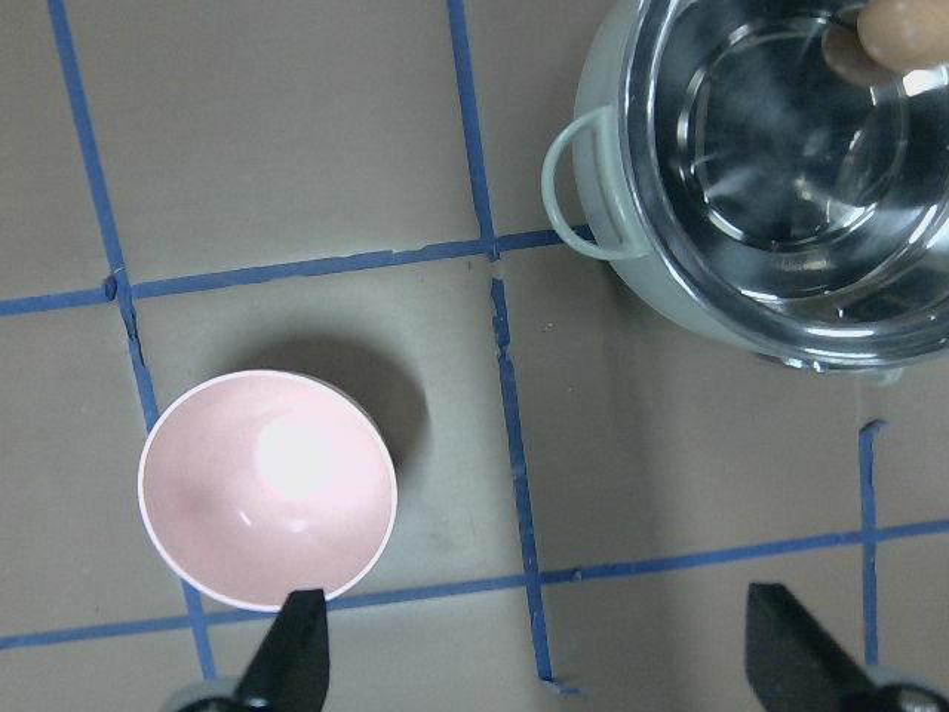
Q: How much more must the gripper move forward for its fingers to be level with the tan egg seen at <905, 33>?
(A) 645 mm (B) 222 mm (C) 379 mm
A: B
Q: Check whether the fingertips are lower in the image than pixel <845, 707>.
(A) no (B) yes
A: A
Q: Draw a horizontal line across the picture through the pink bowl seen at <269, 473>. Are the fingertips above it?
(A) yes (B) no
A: B
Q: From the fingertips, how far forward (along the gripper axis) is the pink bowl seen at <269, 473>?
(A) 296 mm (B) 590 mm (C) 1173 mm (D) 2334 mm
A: A
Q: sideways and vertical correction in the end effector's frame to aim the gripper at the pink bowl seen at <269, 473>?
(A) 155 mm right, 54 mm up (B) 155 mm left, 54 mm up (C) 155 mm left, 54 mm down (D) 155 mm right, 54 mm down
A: C
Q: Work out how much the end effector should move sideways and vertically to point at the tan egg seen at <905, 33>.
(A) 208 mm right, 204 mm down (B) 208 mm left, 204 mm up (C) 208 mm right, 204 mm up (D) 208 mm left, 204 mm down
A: C
